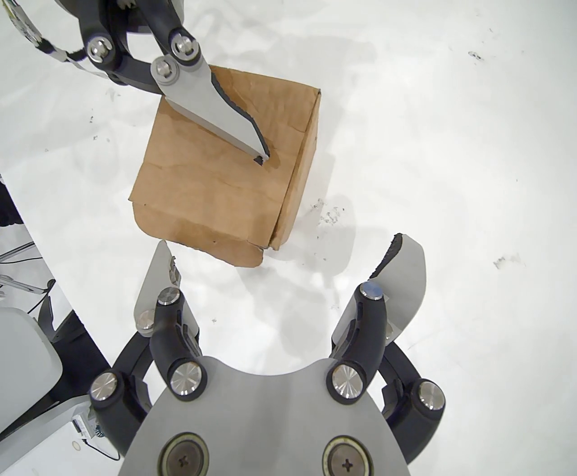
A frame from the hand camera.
foreground pick, the spot at (217,91) vs the spot at (212,291) ... spot at (217,91)
the spot at (103,328) z distance from camera (cm) ... 23.0
depth at the spot at (96,271) (cm) ... 22.8
distance camera to the spot at (335,75) (cm) ... 16.7
camera depth of the spot at (348,207) (cm) ... 17.1
spatial distance the spot at (96,271) to the spot at (217,91) (cm) ... 23.8
